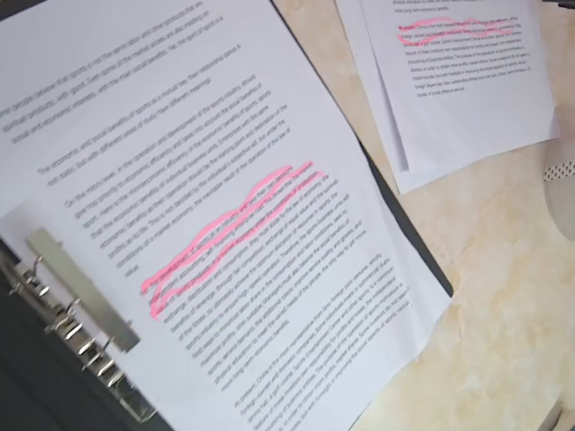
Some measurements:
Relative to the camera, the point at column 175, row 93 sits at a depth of 29.6 cm.
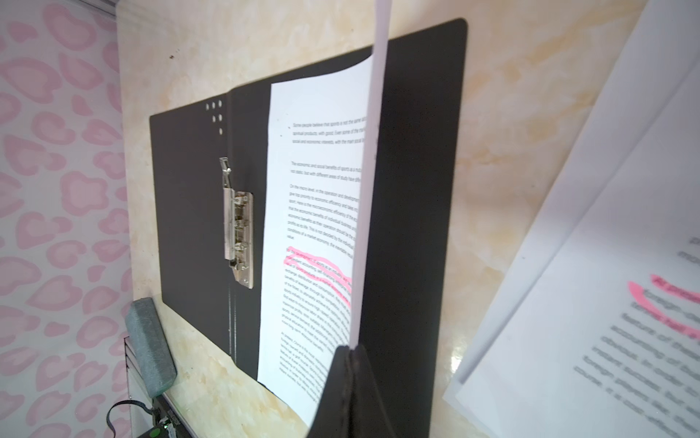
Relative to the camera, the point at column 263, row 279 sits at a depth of 26.3 cm.
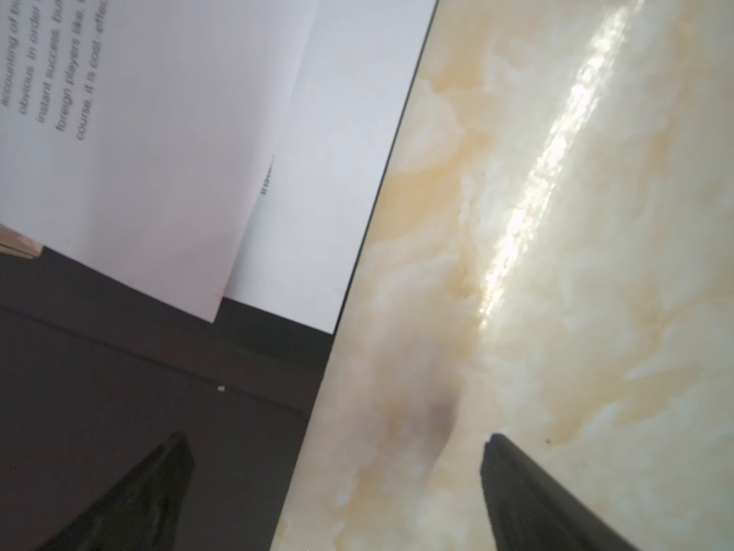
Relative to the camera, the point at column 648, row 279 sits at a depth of 10.2 cm.
